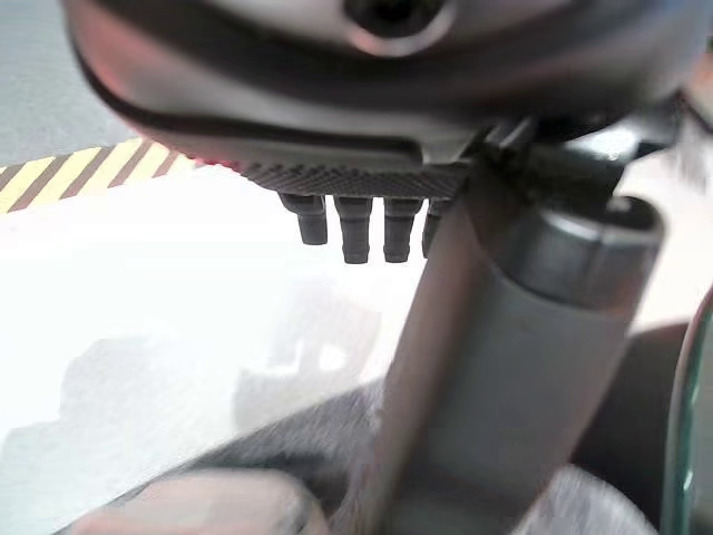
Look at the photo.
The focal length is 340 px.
Operator: In this picture, how far from the camera is pixel <222, 410>?
(A) 988 millimeters (B) 685 millimeters (C) 329 millimeters (D) 474 millimeters
Robot: (D) 474 millimeters
Operator: In this picture, how far from the camera is pixel <621, 326>?
(A) 91 millimeters (B) 43 millimeters (C) 62 millimeters
Robot: (C) 62 millimeters
Operator: In this picture, how far from the camera is pixel <510, 354>?
(A) 69 millimeters (B) 98 millimeters
Robot: (A) 69 millimeters
Operator: In this picture, how far from the camera is pixel <294, 344>?
(A) 533 millimeters (B) 944 millimeters (C) 301 millimeters
Robot: (A) 533 millimeters
Operator: In this picture, how far from the camera is pixel <66, 363>?
(A) 291 millimeters (B) 456 millimeters
Robot: (B) 456 millimeters
Operator: In this picture, how far from the camera is pixel <207, 399>?
(A) 262 millimeters (B) 1573 millimeters (C) 865 millimeters (D) 476 millimeters
Robot: (D) 476 millimeters
Operator: Estimate how far pixel <66, 363> lies from pixel <222, 410> in the physical scene.
(A) 434 millimeters (B) 216 millimeters
Robot: (B) 216 millimeters
Operator: Say the depth of pixel <567, 455>.
(A) 478 millimeters (B) 86 millimeters (C) 152 millimeters (D) 270 millimeters
Robot: (B) 86 millimeters
